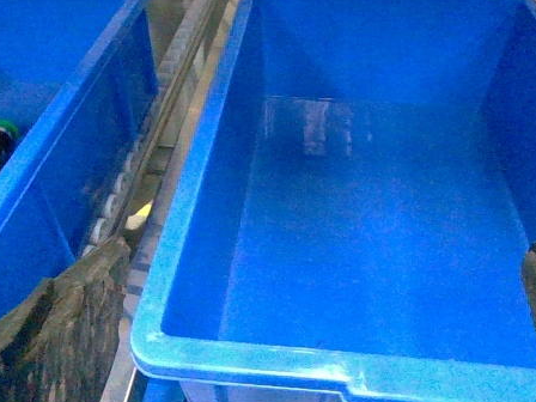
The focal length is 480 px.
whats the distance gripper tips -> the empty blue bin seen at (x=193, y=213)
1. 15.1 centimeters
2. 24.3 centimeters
2
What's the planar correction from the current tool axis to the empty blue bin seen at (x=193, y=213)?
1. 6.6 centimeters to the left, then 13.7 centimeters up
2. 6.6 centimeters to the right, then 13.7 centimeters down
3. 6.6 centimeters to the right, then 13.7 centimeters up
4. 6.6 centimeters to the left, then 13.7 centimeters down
4
